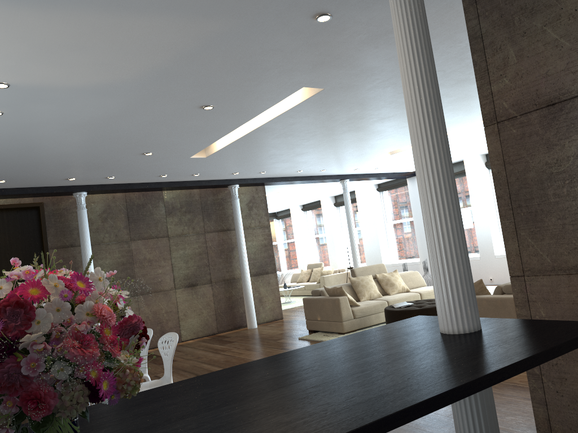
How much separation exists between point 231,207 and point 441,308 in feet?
27.6

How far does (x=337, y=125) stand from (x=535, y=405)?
174 inches

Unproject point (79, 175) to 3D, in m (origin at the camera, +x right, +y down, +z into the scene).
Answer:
(-3.19, -0.62, 7.63)

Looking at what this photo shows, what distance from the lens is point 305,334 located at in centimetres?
838

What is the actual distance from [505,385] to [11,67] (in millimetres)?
4672

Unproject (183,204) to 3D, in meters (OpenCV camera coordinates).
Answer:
(-2.06, -0.24, 9.81)

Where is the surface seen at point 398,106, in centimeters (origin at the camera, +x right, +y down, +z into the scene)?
(136, -138, 624)

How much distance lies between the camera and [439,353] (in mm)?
1844

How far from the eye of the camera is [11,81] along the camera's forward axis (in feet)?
12.7

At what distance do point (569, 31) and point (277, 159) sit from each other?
600 centimetres

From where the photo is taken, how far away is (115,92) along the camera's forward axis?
443 cm

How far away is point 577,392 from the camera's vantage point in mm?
2979

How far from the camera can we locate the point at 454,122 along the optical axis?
7.66 meters

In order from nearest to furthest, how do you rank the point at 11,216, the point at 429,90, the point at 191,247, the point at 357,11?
the point at 429,90 → the point at 357,11 → the point at 11,216 → the point at 191,247

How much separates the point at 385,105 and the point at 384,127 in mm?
1199

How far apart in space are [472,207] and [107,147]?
8537 millimetres

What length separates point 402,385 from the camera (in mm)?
1518

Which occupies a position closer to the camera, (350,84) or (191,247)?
(350,84)

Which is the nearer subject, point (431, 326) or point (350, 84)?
point (431, 326)

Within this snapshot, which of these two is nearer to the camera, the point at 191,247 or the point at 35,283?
the point at 35,283

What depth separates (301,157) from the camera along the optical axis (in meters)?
8.69

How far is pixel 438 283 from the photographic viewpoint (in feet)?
7.21

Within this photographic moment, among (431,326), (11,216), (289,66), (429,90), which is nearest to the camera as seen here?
(429,90)
